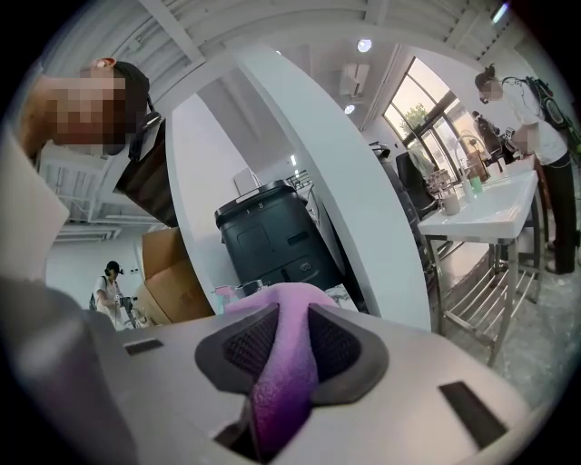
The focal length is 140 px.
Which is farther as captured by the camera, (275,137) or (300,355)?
(275,137)

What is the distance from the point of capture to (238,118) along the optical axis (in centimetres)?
279.6

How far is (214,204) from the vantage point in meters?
1.095

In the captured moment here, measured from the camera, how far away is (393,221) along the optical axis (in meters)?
0.386

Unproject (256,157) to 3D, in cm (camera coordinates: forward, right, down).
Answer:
(422.2, -125.0, -271.9)

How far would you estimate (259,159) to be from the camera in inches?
171.23

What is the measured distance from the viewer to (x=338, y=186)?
40.5 cm

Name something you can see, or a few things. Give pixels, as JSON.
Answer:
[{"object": "purple cloth", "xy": [282, 373]}]

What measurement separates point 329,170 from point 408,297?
0.523m

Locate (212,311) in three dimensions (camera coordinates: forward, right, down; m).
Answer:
(0.810, -0.559, 0.522)

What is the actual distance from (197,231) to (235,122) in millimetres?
3785

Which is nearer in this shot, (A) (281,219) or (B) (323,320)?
(B) (323,320)

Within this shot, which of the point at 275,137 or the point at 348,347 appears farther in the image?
the point at 275,137

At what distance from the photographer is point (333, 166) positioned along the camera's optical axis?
40.4 cm

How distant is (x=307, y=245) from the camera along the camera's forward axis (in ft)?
2.351

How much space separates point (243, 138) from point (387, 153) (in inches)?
162.79

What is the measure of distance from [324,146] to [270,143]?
14.884 ft

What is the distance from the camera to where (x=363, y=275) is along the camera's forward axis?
446mm
